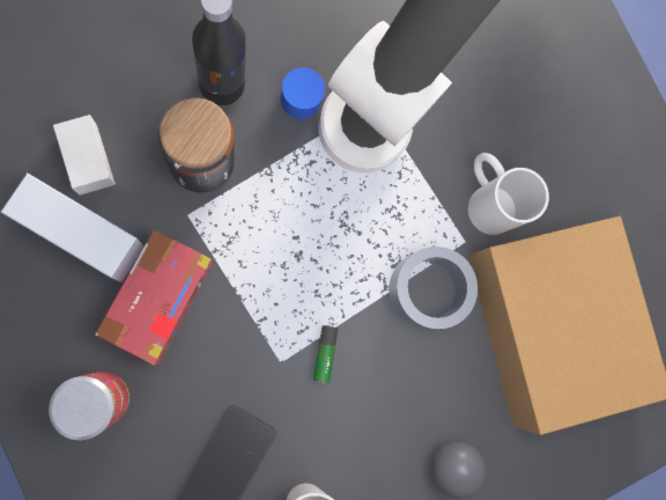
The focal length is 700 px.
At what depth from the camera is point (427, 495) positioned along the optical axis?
0.89m

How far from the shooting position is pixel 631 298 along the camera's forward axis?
2.848ft

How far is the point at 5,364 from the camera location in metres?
0.84

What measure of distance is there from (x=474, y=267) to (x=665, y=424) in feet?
1.09

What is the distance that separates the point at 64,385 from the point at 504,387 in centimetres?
53.8

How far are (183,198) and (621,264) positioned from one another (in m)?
0.55

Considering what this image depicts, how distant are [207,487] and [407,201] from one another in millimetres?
441

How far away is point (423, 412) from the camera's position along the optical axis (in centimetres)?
90.1

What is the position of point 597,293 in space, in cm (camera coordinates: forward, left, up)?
(86.3, -32.2, -5.3)

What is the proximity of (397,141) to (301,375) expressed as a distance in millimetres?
323

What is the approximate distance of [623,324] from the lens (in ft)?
2.83

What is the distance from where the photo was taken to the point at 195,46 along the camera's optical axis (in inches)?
30.42

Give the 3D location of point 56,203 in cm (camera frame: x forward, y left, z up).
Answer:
(79.7, 31.8, 5.4)

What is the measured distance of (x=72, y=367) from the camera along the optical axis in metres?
0.85

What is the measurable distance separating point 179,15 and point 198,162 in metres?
0.27

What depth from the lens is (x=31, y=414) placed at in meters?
0.84

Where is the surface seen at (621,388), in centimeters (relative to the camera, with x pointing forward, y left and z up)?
(85.2, -34.7, -16.7)

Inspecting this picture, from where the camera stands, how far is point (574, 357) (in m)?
0.85
